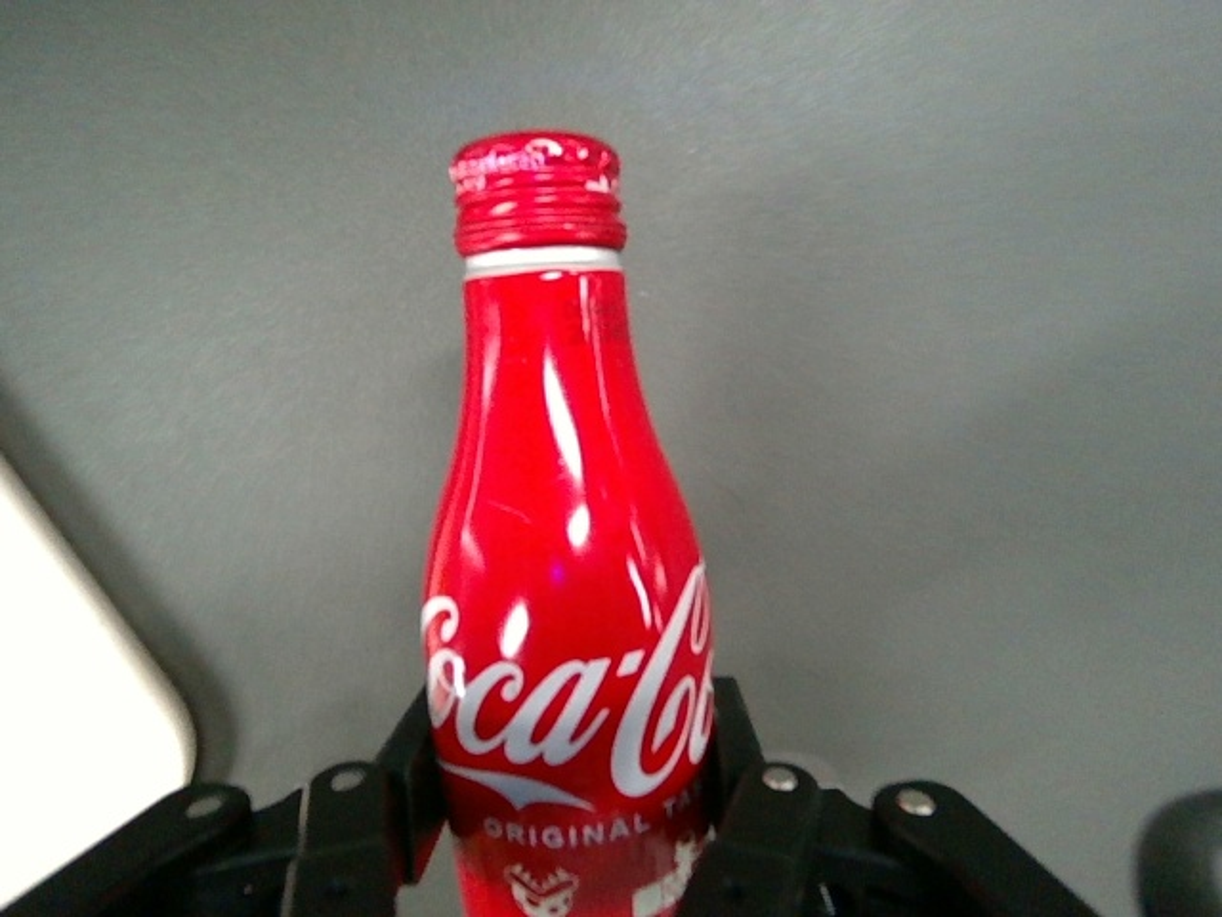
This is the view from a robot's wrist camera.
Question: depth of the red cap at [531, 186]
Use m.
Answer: Looks like 0.110 metres.

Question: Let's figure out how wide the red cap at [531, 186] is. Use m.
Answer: Close to 0.017 metres.

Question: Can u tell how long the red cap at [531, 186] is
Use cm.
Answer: I'd put the red cap at [531, 186] at 2.5 centimetres.

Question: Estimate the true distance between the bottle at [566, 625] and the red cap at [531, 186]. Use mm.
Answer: 66 millimetres or so.

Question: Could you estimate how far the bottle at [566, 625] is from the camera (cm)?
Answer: 11.1 centimetres, roughly.

